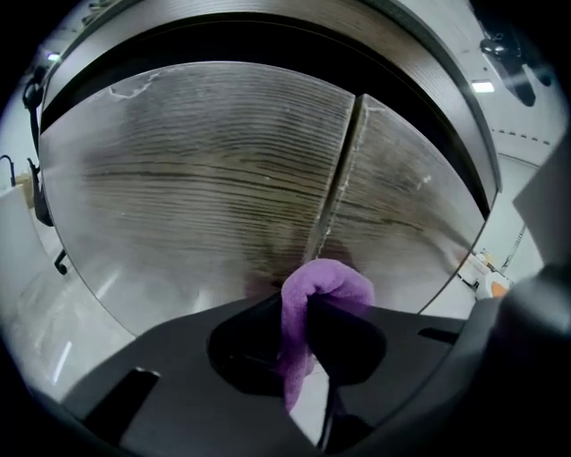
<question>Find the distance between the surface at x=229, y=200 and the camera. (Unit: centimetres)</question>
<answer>~6.7 cm</answer>
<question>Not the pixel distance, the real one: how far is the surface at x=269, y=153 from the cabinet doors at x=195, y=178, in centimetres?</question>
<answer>~4.0 cm</answer>
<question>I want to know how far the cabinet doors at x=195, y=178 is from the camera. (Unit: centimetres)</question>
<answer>~5.9 cm</answer>
